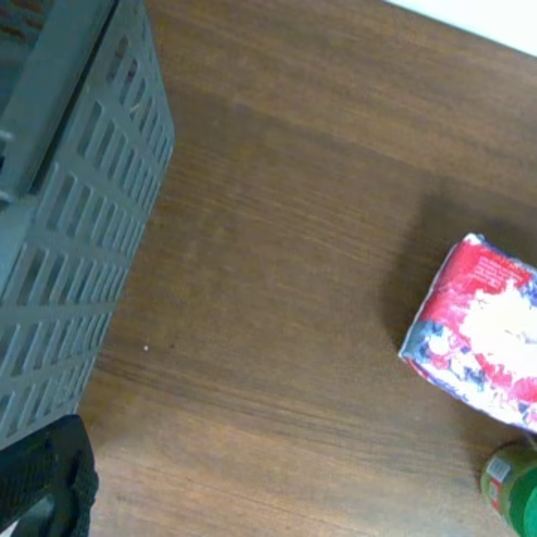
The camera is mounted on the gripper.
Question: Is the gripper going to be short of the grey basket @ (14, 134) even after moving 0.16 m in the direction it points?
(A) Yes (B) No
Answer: (B) No

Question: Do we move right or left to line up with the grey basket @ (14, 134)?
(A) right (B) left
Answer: (B) left

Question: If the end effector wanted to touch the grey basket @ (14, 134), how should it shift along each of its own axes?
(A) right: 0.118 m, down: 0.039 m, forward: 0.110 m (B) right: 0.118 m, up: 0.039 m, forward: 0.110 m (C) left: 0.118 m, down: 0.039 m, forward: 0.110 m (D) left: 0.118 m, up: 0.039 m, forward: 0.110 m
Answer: (D) left: 0.118 m, up: 0.039 m, forward: 0.110 m

